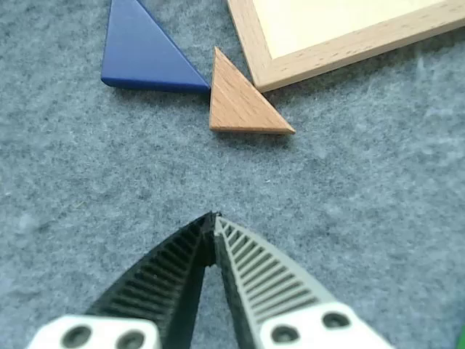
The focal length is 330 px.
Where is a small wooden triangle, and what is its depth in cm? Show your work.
Location: (240, 109)
Endpoints: (212, 129), (255, 89)
Size in the image = √((255 - 212)² + (129 - 89)²) = 59 px
Real size ≈ 2.3 cm
Distance = focal length × real size / size in the image = 330 × 2.3 / 59 = 12.9 cm
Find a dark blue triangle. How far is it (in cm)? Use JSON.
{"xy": [142, 58], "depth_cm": 13.7}
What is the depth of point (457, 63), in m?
0.13
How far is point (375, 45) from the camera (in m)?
0.13
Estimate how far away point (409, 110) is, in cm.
13.0
